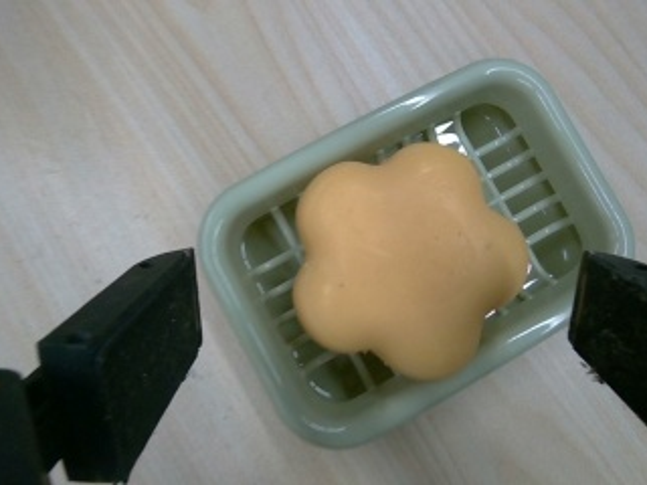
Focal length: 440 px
camera range to the surface at column 217, row 445 ... 155 mm
camera range to the surface at column 427, row 435 ... 156 mm
viewer distance to the surface at column 557, row 63 ... 169 mm
point-to-point distance the surface at column 104, row 316–the surface at column 427, row 435 ... 127 mm
